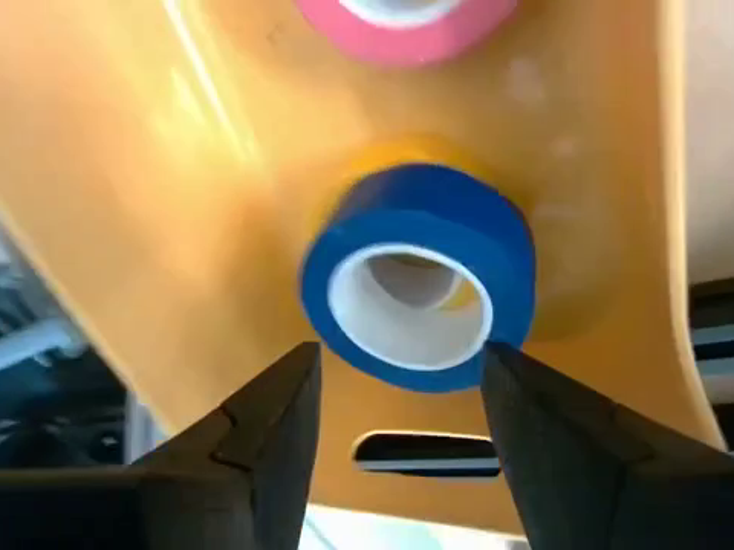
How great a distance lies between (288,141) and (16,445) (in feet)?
1.005

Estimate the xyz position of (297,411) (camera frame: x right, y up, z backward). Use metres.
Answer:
(-0.011, -0.022, -0.081)

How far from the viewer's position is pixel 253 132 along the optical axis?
165mm

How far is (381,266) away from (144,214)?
0.071 meters

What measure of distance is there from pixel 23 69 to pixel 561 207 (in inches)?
5.69

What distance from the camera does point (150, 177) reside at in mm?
145

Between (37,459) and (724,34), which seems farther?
(37,459)

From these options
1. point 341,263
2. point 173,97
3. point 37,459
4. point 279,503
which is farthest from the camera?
point 37,459

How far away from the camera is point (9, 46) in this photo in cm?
11.2

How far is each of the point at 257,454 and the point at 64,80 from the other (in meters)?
0.113

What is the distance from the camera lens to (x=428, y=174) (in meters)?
0.137

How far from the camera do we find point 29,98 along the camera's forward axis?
0.116 metres

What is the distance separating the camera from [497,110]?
0.457 ft

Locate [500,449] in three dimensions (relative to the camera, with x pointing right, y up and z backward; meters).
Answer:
(0.026, -0.033, -0.095)

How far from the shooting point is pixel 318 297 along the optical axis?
0.457ft

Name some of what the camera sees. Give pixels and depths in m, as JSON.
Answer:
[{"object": "blue tape roll", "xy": [419, 275], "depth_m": 0.155}, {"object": "orange tray", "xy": [75, 229], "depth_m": 0.125}, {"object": "pink tape roll", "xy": [405, 23], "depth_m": 0.121}]

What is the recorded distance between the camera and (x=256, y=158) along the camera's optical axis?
0.169 m

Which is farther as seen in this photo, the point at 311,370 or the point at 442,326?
the point at 442,326
